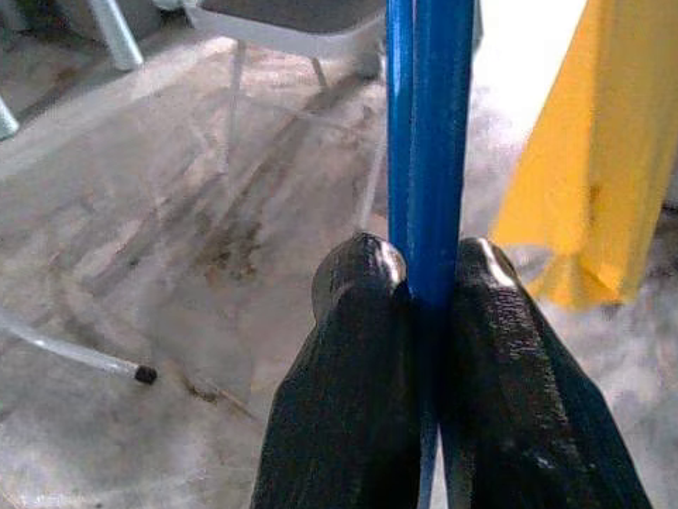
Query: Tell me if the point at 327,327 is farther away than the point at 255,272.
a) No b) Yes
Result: a) No
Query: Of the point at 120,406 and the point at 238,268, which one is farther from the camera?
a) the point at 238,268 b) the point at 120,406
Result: a) the point at 238,268
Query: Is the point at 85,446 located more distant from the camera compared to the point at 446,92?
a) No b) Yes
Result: b) Yes
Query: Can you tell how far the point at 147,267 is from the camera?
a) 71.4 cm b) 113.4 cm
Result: b) 113.4 cm
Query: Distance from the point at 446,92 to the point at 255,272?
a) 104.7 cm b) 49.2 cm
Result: a) 104.7 cm
